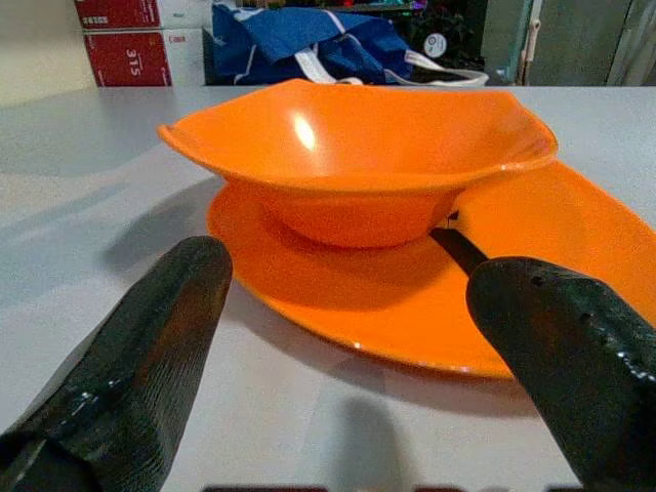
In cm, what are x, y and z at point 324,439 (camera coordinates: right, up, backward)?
(-0.2, -5.8, -12.3)

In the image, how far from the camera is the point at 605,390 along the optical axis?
65 mm

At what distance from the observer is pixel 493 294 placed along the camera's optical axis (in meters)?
0.10

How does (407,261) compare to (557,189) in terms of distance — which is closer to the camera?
(407,261)

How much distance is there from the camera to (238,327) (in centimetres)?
16.6

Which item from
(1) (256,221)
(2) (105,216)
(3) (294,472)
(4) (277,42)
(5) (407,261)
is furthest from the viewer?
(4) (277,42)

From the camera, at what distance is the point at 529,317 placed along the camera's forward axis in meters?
0.08

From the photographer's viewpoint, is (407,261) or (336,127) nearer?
(407,261)

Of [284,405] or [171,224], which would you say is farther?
[171,224]

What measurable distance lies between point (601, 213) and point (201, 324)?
8.64 inches

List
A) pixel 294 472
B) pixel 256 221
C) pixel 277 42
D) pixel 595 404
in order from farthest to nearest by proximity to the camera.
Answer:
1. pixel 277 42
2. pixel 256 221
3. pixel 294 472
4. pixel 595 404

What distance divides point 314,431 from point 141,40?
79.7 cm

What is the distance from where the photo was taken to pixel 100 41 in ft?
2.42

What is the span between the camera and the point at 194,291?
0.08 m

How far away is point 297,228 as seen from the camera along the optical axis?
20.0cm

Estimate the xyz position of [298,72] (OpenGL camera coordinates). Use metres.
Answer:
(-0.058, 0.316, -0.775)

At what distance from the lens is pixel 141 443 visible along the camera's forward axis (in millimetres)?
61

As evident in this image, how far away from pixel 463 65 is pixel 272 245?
35.09 inches

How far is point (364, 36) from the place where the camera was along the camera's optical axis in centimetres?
80.2

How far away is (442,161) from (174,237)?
16.7 centimetres

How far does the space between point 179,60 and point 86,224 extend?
2.047 ft

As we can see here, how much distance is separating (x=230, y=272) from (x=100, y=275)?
13.4cm

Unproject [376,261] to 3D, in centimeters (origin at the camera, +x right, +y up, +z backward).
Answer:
(2.2, -0.9, -19.8)
